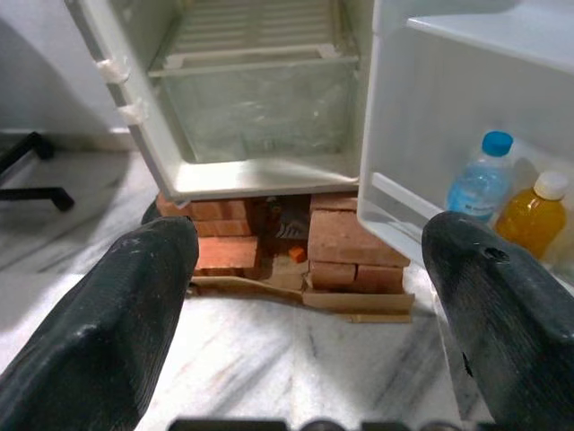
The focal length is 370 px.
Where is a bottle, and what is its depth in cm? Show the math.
Position in the image: (479, 190)
Edges: (467, 164), (508, 192)
Size in the image = sqrt((508 - 467)^2 + (192 - 164)^2) = 50 px
True size: about 5.4 cm
Distance from the camera = focal length * true size / size in the image = 370 * 5.4 / 50 = 40.0 cm
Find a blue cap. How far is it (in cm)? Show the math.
Position in the image: (497, 143)
Edges: (483, 139), (509, 147)
Size in the image = sqrt((509 - 483)^2 + (147 - 139)^2) = 27 px
True size: about 2.8 cm
Distance from the camera = focal length * true size / size in the image = 370 * 2.8 / 27 = 38.4 cm
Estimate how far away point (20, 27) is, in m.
0.977
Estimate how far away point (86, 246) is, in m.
1.003
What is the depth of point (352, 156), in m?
0.758
